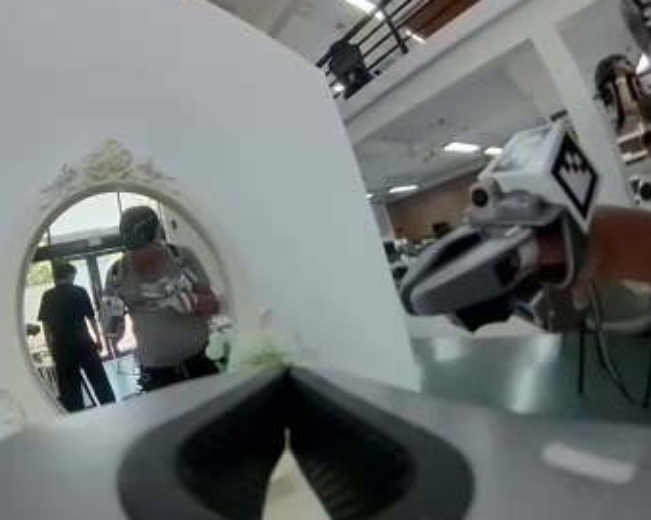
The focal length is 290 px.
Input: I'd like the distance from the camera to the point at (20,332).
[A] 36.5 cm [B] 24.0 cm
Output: A
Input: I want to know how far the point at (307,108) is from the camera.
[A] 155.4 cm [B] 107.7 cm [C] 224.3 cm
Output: B
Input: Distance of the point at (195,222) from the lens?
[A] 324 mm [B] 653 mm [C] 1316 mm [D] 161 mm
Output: B
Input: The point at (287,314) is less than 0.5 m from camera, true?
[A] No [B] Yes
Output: A
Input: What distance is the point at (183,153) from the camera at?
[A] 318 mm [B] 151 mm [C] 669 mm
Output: C
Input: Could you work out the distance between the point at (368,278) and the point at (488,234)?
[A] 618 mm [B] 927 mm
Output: B
